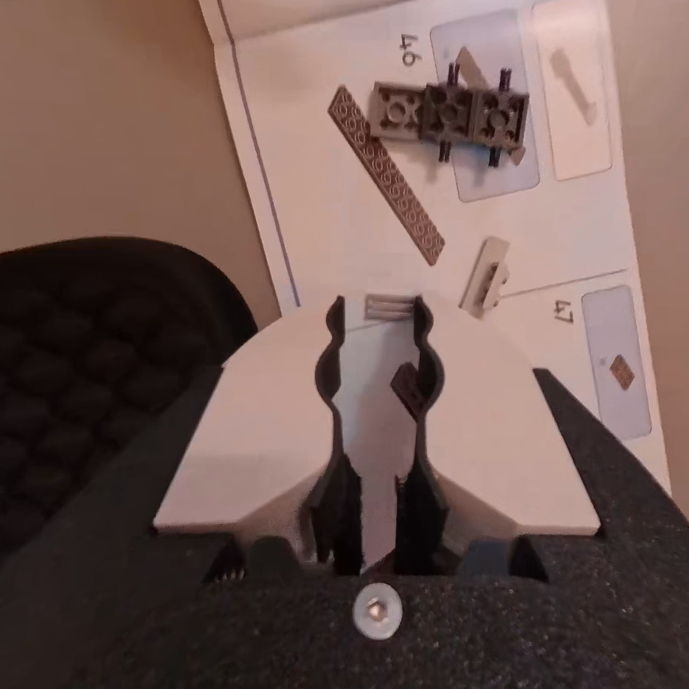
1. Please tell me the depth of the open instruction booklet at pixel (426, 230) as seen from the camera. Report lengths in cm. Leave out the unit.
14.0
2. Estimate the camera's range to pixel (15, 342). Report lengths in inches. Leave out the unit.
5.6
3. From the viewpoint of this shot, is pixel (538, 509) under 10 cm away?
yes
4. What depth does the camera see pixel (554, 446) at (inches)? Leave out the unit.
2.9
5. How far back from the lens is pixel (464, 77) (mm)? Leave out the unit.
130
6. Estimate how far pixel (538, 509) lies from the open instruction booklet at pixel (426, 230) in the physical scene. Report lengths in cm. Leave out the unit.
10.1
